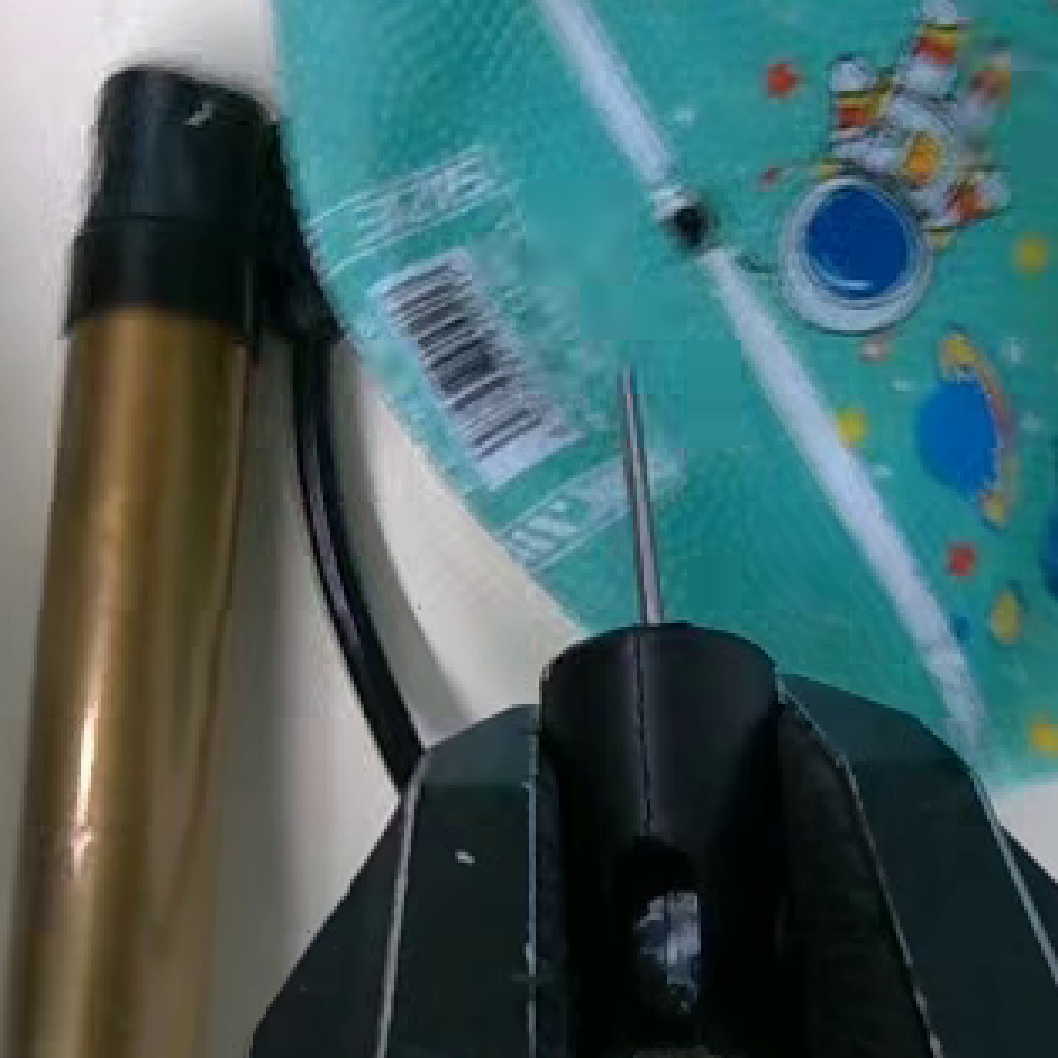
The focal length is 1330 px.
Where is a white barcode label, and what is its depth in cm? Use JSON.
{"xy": [439, 308], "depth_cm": 17.1}
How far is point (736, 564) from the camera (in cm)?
17.2
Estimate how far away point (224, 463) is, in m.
0.198
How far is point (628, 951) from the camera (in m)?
0.081
